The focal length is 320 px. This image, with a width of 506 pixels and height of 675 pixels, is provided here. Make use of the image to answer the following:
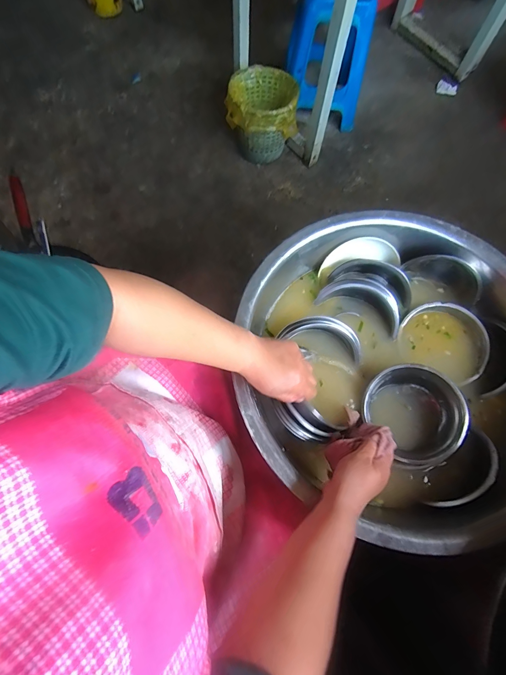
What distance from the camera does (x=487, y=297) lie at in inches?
24.64

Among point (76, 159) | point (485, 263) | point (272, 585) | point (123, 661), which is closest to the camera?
point (123, 661)

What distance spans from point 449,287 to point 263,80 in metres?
1.305

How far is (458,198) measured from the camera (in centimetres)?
142.5

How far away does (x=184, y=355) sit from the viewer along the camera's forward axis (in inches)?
15.21

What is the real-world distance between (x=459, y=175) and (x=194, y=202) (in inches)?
46.13

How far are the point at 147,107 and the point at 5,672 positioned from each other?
1929mm

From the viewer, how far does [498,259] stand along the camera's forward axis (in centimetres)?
59.6

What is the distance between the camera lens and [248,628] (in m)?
0.300

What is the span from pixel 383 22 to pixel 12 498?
9.082 ft

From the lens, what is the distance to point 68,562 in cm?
18.6

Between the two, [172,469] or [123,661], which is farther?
[172,469]

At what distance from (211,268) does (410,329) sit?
3.358 ft

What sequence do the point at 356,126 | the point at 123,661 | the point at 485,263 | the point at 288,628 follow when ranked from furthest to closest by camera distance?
the point at 356,126
the point at 485,263
the point at 288,628
the point at 123,661

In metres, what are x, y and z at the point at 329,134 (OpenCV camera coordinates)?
(0.383, -1.020, 1.605)

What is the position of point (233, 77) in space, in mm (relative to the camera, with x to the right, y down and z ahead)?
(-81, -1108, 1365)

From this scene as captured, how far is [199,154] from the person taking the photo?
1.571 m

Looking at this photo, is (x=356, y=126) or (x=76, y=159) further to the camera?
(x=356, y=126)

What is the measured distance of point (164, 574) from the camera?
0.222m

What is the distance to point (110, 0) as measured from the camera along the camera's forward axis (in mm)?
1941

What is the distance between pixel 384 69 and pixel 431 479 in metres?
2.182

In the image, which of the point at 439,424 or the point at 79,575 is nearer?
the point at 79,575

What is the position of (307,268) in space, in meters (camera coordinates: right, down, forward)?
(0.115, -0.145, 0.670)
